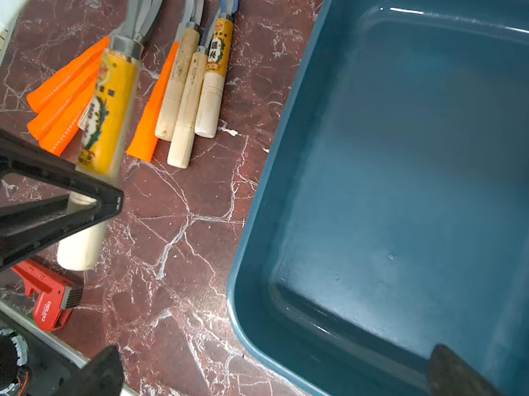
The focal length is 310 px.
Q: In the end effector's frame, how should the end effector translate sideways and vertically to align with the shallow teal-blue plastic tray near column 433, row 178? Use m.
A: 0.150 m right and 0.035 m down
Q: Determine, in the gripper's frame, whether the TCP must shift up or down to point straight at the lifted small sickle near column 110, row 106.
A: up
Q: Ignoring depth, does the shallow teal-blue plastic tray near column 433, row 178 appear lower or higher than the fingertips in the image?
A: higher
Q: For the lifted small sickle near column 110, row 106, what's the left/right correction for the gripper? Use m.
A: 0.095 m left
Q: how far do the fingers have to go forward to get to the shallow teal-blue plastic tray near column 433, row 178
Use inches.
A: roughly 7.9 in
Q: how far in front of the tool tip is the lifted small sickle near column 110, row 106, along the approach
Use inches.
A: roughly 4.5 in
